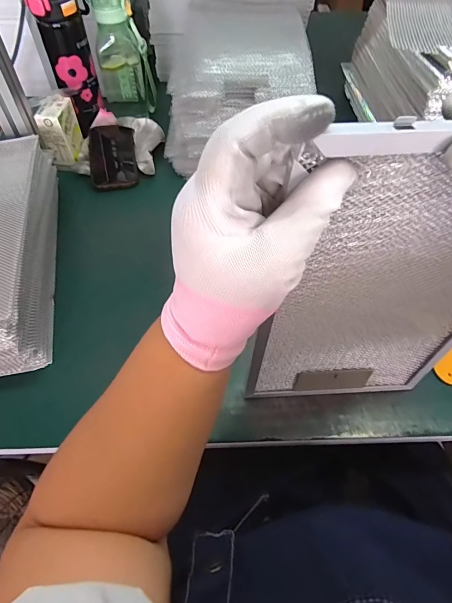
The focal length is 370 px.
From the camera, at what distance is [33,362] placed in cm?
44.2

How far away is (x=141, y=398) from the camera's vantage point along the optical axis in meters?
0.25

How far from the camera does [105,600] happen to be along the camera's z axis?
0.645 feet

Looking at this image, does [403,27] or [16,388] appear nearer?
[16,388]

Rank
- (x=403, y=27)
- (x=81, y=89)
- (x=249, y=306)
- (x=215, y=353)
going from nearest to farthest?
(x=249, y=306), (x=215, y=353), (x=403, y=27), (x=81, y=89)

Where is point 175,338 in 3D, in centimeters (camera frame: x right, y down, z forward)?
(-2.9, 2.1, 21.4)

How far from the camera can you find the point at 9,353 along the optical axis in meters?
0.41

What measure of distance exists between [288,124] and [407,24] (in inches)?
25.08

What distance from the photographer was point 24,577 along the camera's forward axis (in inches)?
9.38

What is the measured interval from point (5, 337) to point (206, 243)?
1.056ft

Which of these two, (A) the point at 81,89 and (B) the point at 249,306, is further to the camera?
(A) the point at 81,89

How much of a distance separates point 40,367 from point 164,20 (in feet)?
2.38

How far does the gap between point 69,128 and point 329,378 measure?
58.5cm

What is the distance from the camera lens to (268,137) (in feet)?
0.49

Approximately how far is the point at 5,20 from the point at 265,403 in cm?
87.2

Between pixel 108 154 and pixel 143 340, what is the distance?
700 mm

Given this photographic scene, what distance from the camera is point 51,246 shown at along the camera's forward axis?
54.5cm

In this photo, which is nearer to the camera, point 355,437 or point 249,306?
point 249,306

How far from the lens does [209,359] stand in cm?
21.4

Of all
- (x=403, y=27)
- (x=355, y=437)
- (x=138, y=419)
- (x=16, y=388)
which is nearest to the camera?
(x=138, y=419)

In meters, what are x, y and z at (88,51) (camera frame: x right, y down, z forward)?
(-0.240, -0.436, 0.619)

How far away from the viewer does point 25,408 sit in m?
0.51

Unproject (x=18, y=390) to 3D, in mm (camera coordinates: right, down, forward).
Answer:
(-286, 122, 508)
